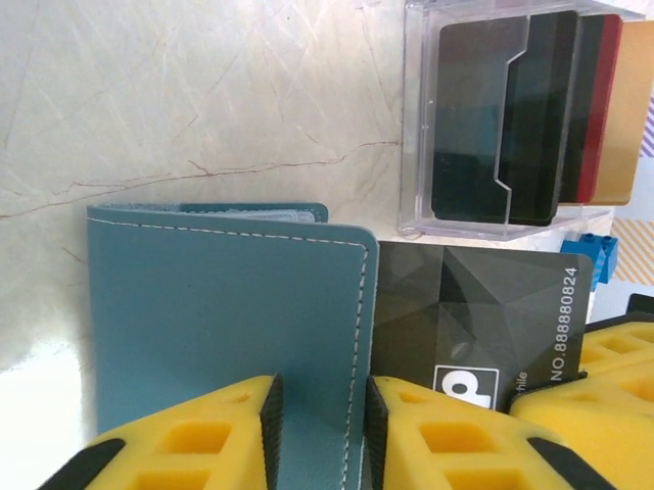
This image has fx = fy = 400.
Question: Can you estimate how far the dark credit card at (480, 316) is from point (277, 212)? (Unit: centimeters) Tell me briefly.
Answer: It's about 7.8 cm.

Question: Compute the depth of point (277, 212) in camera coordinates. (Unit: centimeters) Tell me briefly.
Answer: That's 14.2 cm.

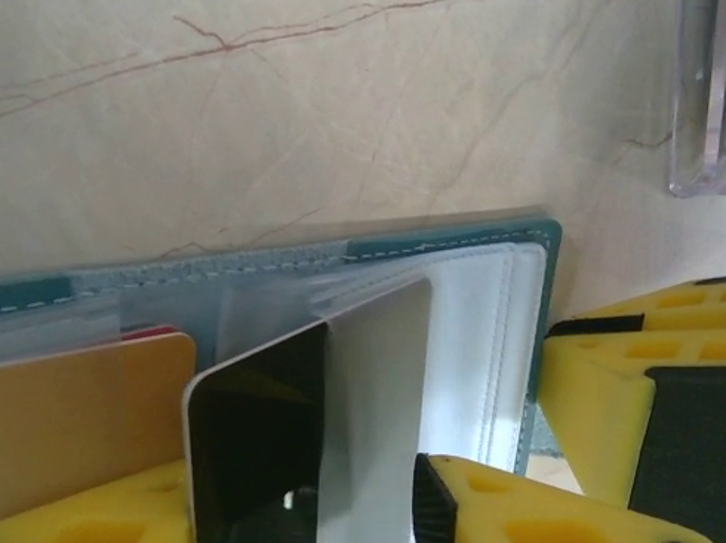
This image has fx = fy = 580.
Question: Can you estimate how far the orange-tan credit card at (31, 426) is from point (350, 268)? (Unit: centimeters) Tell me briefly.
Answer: It's about 5.4 cm.

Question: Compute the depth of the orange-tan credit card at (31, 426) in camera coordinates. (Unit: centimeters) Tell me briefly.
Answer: That's 6.9 cm.

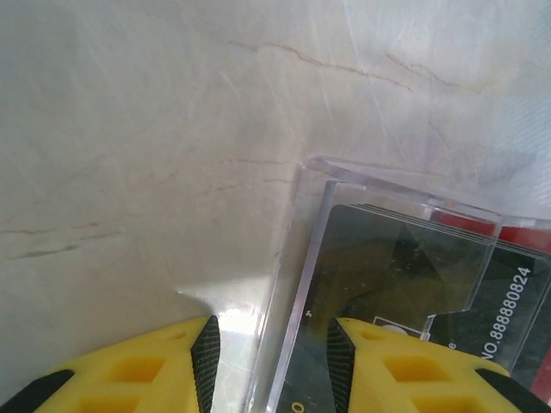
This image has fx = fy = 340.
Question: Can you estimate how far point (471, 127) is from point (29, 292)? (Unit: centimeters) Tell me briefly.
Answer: It's about 17.4 cm.

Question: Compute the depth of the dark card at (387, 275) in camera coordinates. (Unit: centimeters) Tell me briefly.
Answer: That's 11.4 cm.

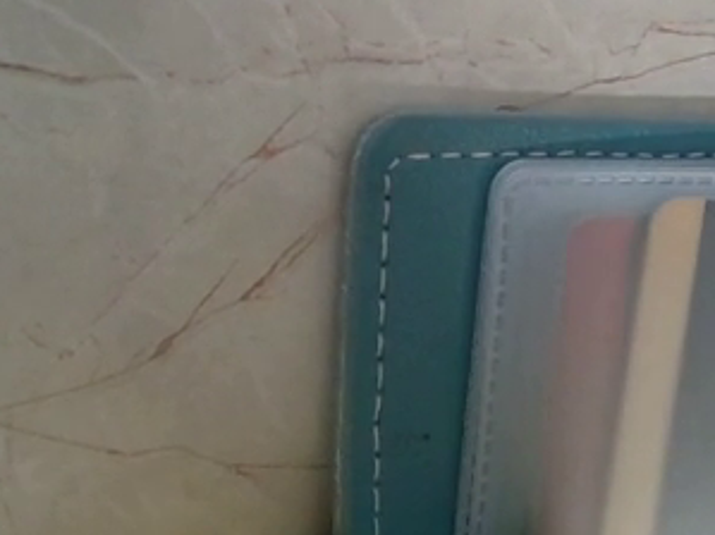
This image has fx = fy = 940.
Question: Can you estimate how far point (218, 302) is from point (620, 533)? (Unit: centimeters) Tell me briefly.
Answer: It's about 4.8 cm.

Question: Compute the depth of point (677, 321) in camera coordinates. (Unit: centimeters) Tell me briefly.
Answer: That's 9.1 cm.

